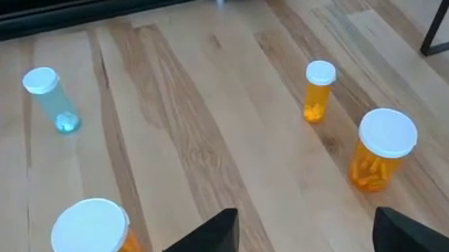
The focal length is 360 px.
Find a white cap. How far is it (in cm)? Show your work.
Position in the image: (386, 128)
Edge pixels: (359, 133), (417, 133)
Apparent span = 417 - 359 = 58 px
Actual span ≈ 4.5 cm
Distance from the camera = focal length · actual span / apparent span = 360 · 4.5 / 58 = 27.9 cm
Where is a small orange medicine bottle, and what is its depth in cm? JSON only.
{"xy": [320, 67], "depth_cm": 32.6}
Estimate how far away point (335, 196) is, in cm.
32.1
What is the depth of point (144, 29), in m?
0.448
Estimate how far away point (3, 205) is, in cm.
30.4
